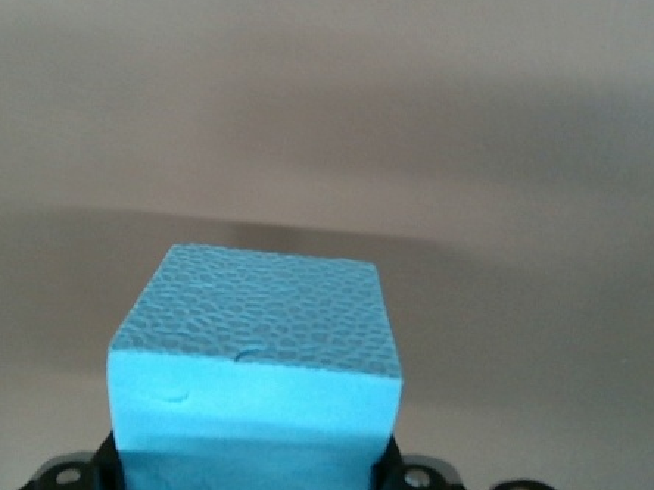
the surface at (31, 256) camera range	21.7 cm
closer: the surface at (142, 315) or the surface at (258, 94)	the surface at (142, 315)
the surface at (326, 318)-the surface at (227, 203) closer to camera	the surface at (326, 318)
